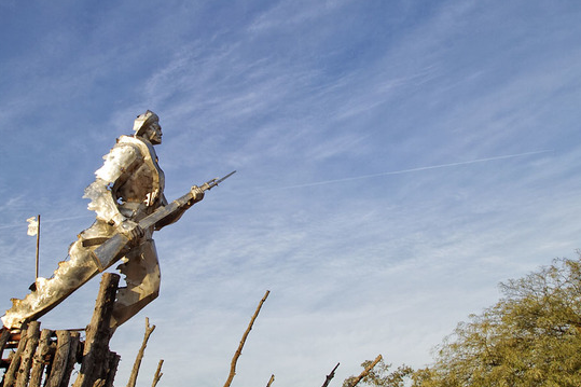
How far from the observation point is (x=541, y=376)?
15621 millimetres

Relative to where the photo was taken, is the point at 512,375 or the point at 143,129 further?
the point at 512,375

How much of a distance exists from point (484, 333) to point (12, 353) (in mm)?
15516

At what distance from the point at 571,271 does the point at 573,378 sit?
5561mm

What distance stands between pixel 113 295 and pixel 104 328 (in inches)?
14.0

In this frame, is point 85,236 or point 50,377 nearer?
point 50,377

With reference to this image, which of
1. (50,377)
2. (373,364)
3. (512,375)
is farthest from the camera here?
(512,375)

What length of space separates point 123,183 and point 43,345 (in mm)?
2259

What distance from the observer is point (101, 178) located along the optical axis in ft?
24.1

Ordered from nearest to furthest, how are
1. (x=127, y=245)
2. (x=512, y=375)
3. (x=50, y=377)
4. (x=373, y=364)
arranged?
(x=373, y=364) < (x=50, y=377) < (x=127, y=245) < (x=512, y=375)

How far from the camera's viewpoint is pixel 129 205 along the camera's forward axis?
7.49 m

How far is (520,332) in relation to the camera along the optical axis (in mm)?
18609

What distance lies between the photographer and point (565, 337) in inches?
686

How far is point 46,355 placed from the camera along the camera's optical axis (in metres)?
5.92

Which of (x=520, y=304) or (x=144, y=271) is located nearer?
(x=144, y=271)

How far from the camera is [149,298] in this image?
7256 mm

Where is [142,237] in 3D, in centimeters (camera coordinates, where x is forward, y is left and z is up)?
(721, 171, -51)

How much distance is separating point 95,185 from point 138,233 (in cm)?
83

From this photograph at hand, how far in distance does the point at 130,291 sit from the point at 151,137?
2.04 meters

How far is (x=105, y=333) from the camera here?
6.44 metres

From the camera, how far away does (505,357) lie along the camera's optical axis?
17174mm

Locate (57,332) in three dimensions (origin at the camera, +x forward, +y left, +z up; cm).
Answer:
(603, 225, -134)

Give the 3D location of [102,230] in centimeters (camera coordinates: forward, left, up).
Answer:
(715, 215, -42)
